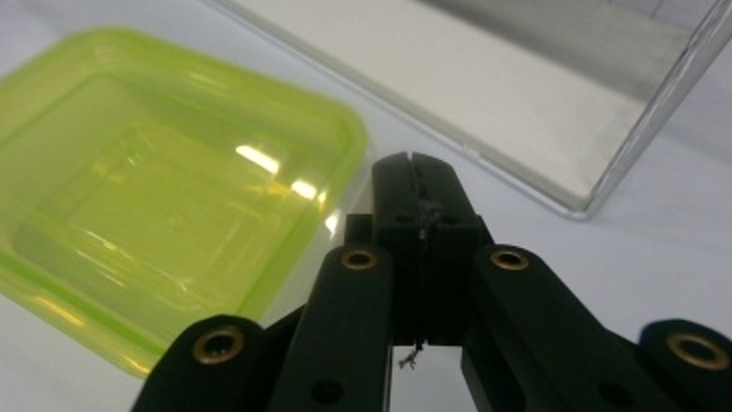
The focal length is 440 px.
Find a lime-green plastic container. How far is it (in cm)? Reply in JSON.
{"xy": [149, 169], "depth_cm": 20.9}
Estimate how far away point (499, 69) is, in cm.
23.7
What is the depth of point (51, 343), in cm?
15.9
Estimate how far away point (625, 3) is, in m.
0.280
